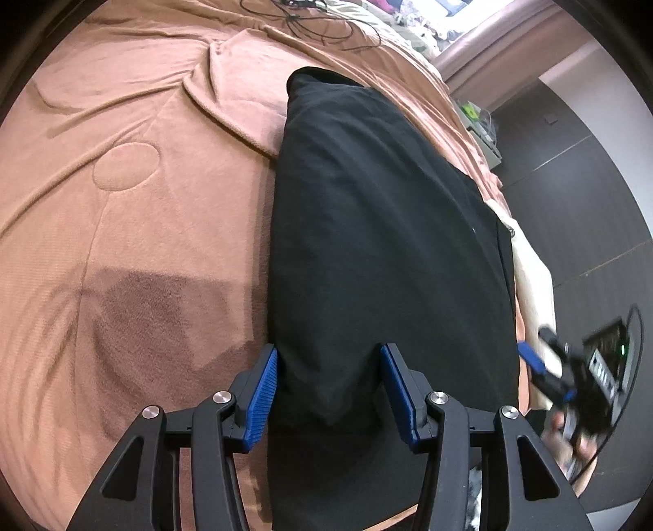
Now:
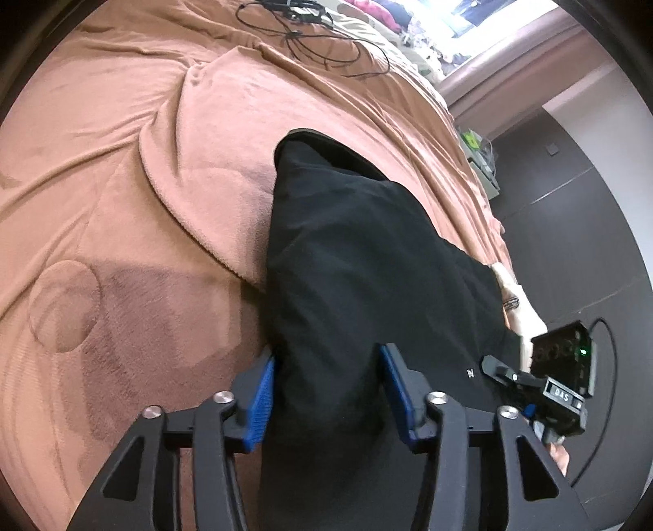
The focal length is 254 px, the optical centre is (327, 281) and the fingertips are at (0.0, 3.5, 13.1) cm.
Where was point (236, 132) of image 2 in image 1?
[257, 83]
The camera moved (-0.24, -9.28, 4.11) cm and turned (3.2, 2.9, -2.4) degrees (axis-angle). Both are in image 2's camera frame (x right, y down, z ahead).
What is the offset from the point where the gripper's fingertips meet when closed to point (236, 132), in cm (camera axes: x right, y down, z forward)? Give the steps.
In image 1: (257, 83)
Lens distortion: too large to triangulate
Depth: about 19.1 cm
Right of the camera: about -8.3 cm
Down from the camera: about -13.6 cm
From the fingertips = (right, down, depth) - fingertips = (-8.3, -13.6, 19.1) - (0.0, 3.5, 13.1) = (-8.3, -17.1, 6.0) cm
Would the fingertips close on that exact spot? no
